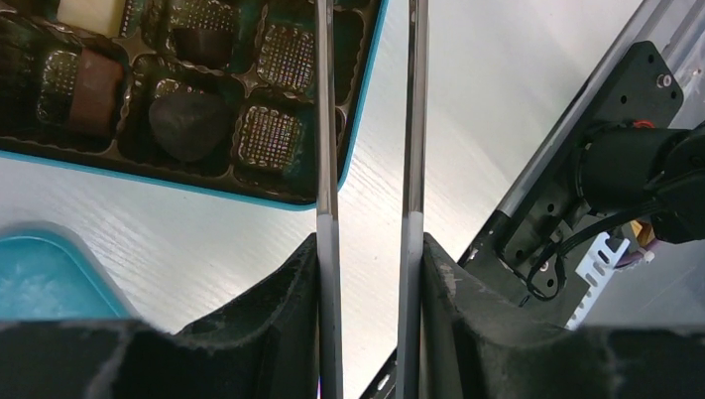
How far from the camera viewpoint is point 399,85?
0.25m

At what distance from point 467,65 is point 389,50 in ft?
0.18

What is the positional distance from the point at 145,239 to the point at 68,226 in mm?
33

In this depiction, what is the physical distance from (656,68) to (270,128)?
0.30 meters

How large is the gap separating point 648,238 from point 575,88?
147 millimetres

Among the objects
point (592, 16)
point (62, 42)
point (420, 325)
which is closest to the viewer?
point (420, 325)

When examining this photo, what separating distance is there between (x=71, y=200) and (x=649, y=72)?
0.38 m

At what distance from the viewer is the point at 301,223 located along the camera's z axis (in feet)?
0.81

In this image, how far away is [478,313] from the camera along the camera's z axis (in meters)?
0.08

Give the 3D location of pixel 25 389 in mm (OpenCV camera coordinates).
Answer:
(-24, 14, 33)

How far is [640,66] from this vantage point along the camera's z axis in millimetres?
302

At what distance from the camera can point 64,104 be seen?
0.583 feet

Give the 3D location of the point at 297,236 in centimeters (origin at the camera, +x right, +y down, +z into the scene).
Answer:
(-3.0, 2.1, 24.7)

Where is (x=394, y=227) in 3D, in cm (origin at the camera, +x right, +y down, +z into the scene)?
(2.6, 1.7, 26.7)

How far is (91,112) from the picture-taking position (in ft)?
0.59

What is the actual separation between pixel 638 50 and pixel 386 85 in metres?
0.20

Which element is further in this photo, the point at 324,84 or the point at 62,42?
the point at 62,42

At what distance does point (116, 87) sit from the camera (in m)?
0.18

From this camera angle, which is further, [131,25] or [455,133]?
[455,133]

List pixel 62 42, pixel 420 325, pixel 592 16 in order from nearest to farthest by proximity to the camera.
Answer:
pixel 420 325 → pixel 62 42 → pixel 592 16

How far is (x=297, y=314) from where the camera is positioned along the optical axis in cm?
9.1

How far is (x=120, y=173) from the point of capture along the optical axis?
0.16 metres
